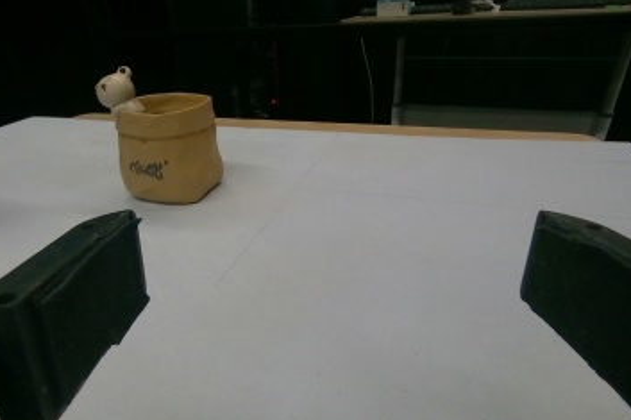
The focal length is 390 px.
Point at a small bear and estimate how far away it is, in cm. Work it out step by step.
Pixel: (115, 88)
Edge pixels: (110, 74), (123, 109)
Size in the image = √((123 − 110)² + (109 − 74)²) = 37 px
Actual size ≈ 2.6 cm
Distance from the camera = focal length × actual size ÷ size in the image = 390 × 2.6 ÷ 37 = 27.4 cm
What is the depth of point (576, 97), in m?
1.473
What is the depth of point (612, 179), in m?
0.310
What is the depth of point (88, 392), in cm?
16.9
